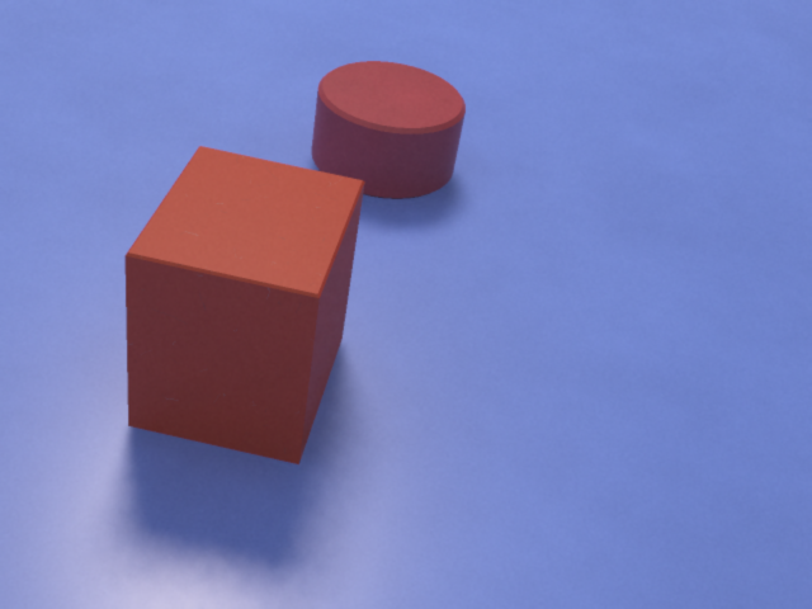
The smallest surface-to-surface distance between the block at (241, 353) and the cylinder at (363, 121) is 3 inches.
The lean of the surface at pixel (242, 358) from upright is 0°.
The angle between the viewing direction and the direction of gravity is 53°.
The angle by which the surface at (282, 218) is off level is 0°.
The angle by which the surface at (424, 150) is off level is 90°.
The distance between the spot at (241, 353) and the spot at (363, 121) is 5 inches.
